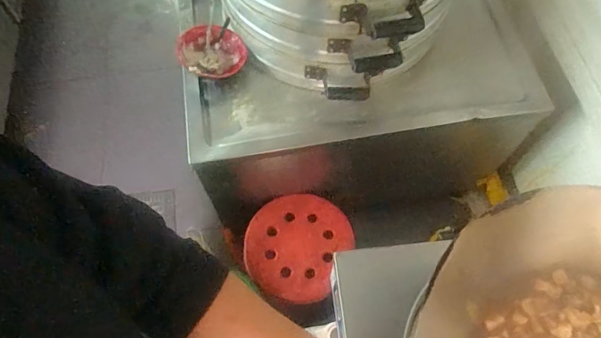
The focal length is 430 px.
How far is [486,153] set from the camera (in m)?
1.29

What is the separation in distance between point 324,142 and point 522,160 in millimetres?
680

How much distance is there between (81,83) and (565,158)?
184.4cm

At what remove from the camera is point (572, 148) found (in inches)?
48.59

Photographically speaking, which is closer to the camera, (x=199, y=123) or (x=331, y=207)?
(x=199, y=123)

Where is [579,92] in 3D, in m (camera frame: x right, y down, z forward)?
(0.768, -0.211, 1.183)

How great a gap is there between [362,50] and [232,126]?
363 mm

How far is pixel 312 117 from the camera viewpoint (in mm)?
1094

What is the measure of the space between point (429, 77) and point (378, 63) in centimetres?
23.8

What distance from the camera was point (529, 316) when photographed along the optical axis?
627mm

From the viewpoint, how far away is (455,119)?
1070 mm

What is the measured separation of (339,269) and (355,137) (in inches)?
15.26

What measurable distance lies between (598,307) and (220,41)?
3.317 feet

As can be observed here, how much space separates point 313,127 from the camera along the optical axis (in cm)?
108.5

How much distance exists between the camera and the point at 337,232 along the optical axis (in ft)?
3.98

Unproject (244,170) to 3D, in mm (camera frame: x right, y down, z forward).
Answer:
(-141, 5, 1093)

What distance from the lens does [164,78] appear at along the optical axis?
1.76m

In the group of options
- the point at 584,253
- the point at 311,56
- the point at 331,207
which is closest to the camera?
the point at 584,253

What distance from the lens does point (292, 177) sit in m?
1.18

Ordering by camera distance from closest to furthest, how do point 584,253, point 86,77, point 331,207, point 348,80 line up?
1. point 584,253
2. point 348,80
3. point 331,207
4. point 86,77

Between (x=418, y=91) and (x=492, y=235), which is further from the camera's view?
(x=418, y=91)

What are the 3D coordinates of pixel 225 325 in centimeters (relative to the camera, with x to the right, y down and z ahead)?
(-7.3, 15.2, 41.6)

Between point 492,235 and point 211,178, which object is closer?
point 492,235
